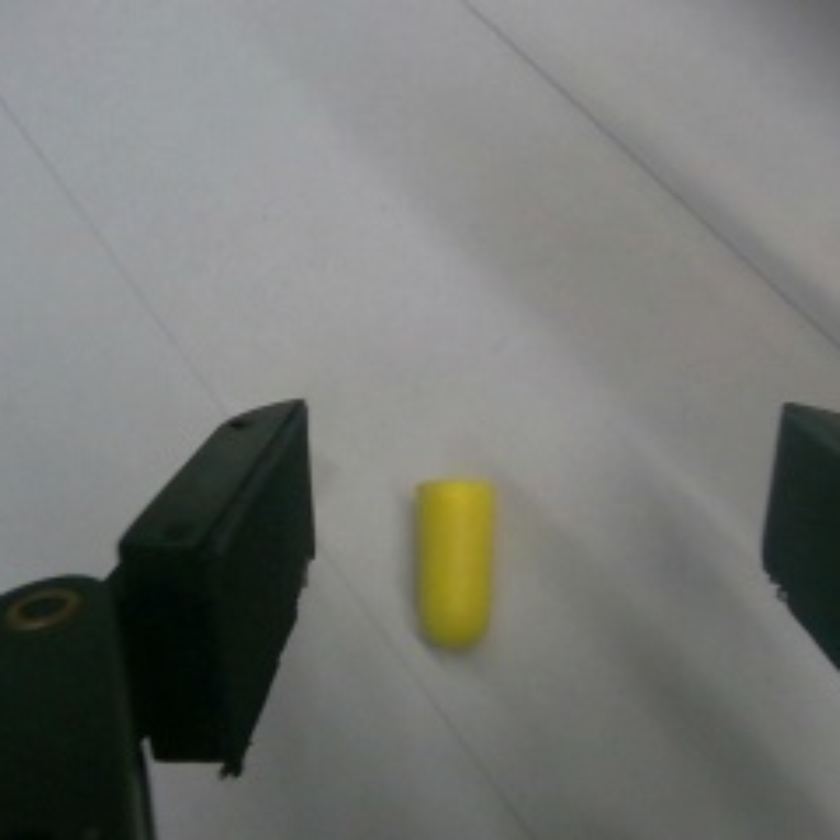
<question>need width of the small yellow foam plug located at (453, 502)
I need it in millimetres.</question>
<answer>11 mm</answer>
<question>Length of the small yellow foam plug located at (453, 502)? I need it in millimetres.</question>
<answer>25 mm</answer>
<question>What's the camera depth reading for the small yellow foam plug located at (453, 502)? I need it in millimetres.</question>
<answer>115 mm</answer>
